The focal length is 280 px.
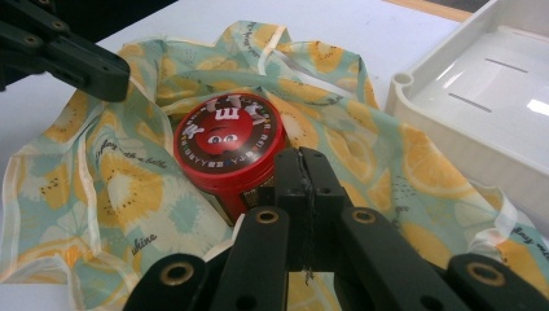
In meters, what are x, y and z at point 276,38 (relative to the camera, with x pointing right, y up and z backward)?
(0.002, 0.114, -0.274)

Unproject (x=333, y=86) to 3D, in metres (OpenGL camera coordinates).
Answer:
(0.058, 0.067, -0.274)

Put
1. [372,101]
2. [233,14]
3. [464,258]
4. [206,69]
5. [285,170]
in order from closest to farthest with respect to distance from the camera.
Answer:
1. [464,258]
2. [285,170]
3. [372,101]
4. [206,69]
5. [233,14]

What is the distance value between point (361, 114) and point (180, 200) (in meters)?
0.120

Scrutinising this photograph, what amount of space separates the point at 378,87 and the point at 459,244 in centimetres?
18.5

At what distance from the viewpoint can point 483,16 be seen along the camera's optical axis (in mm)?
264

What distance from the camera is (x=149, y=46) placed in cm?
25.3

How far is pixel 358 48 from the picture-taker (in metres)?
0.313

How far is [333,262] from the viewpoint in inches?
3.06

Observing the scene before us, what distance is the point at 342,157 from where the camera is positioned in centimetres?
18.2

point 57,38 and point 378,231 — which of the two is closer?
point 378,231

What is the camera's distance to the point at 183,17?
0.415 m

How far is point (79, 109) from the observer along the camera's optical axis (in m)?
0.192

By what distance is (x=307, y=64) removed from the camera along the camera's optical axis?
285 millimetres

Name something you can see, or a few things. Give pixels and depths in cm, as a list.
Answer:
- tin (228, 139): 15.6 cm

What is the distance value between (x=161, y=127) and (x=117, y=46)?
274 millimetres

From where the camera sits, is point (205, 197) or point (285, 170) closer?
point (285, 170)

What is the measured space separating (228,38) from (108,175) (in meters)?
0.169
